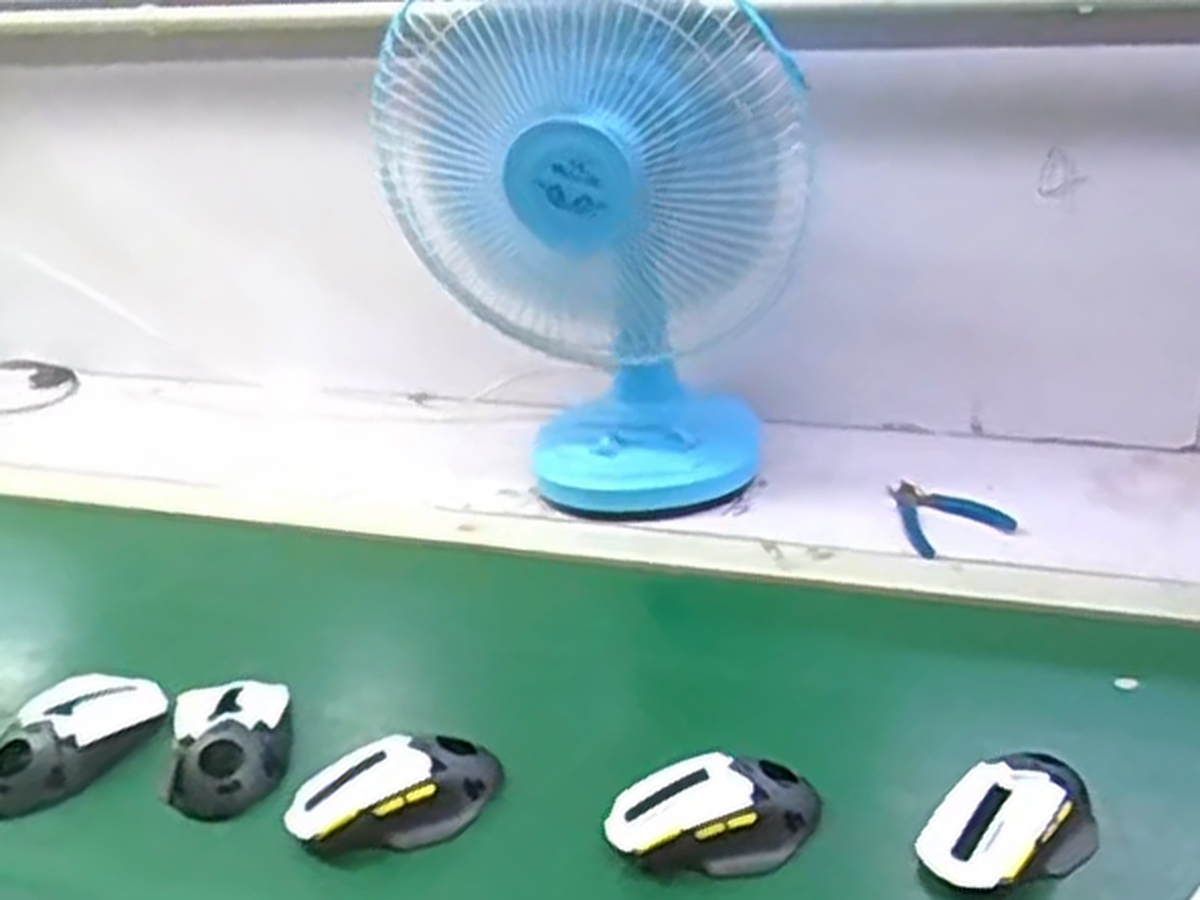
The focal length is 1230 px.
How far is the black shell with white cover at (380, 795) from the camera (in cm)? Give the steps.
Opposite edges: (288, 806), (502, 784)
Actual span across the line of sight ≈ 12.6 cm
Span in pixels = √((502 − 288)² + (806 − 784)²) = 215 px
Distance from the camera = focal length × actual span ÷ span in pixels = 1230 × 12.6 ÷ 215 = 72.1 cm
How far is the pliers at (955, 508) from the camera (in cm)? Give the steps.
Opposite edges: (887, 492), (1018, 528)
Actual span across the line of sight ≈ 11.3 cm
Span in pixels = √((1018 − 887)² + (528 − 492)²) = 136 px
Distance from the camera = focal length × actual span ÷ span in pixels = 1230 × 11.3 ÷ 136 = 102.2 cm
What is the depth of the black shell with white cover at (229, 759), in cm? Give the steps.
Opposite edges: (230, 681), (229, 819)
Actual span across the line of sight ≈ 8.6 cm
Span in pixels = √((230 − 229)² + (819 − 681)²) = 138 px
Distance from the camera = focal length × actual span ÷ span in pixels = 1230 × 8.6 ÷ 138 = 76.7 cm
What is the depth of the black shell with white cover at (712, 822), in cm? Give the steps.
Opposite edges: (609, 807), (818, 822)
Actual span across the line of sight ≈ 11.8 cm
Span in pixels = √((818 − 609)² + (822 − 807)²) = 210 px
Distance from the camera = focal length × actual span ÷ span in pixels = 1230 × 11.8 ÷ 210 = 69.1 cm
